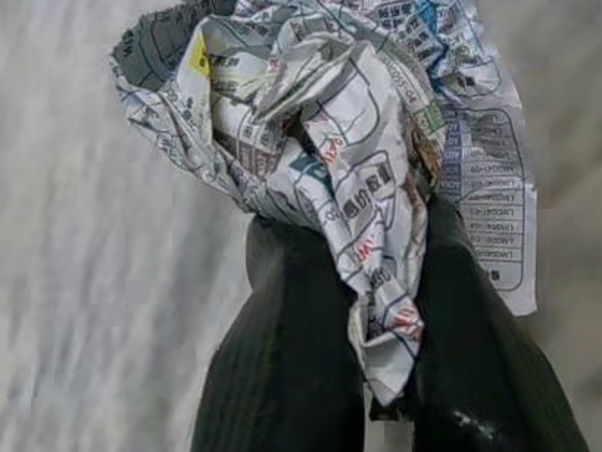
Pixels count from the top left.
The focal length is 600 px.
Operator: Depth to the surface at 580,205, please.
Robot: 151 millimetres
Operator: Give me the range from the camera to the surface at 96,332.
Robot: 141 millimetres
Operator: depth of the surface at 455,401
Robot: 58 millimetres
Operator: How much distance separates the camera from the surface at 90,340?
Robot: 140 millimetres
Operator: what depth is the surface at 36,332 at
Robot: 142 millimetres
